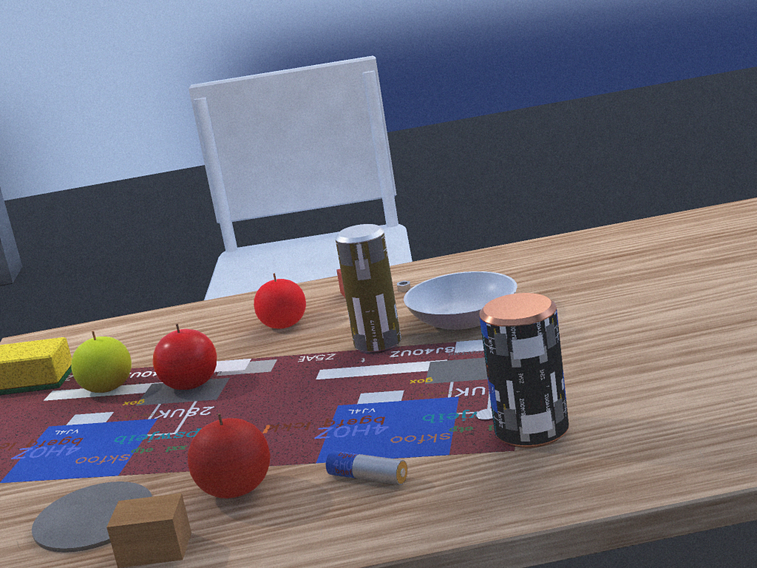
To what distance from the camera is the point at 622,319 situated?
1183mm

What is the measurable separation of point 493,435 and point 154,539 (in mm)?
311

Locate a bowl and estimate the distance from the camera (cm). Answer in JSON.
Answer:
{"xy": [457, 298], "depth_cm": 128.8}

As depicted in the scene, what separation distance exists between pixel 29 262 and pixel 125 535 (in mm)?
3754

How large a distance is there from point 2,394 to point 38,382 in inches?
1.83

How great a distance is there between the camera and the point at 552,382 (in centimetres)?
93.6

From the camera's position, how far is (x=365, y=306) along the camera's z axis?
1.174m

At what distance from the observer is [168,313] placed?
142.2 centimetres

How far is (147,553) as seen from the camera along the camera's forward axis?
2.859ft

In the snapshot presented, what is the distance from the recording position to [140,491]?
38.60 inches

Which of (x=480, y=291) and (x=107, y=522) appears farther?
(x=480, y=291)

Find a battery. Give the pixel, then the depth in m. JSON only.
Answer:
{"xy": [367, 467], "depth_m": 0.933}

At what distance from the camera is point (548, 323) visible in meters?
0.919

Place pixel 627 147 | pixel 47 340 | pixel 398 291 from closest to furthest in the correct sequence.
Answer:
pixel 47 340 < pixel 398 291 < pixel 627 147

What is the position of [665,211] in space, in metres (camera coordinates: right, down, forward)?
(0.993, -0.252, 3.801)

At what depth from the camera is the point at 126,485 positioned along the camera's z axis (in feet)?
3.263

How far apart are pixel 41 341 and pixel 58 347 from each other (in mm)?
35

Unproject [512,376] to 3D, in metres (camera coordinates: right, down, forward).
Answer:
(0.113, 0.078, 0.929)

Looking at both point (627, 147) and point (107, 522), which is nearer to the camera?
point (107, 522)
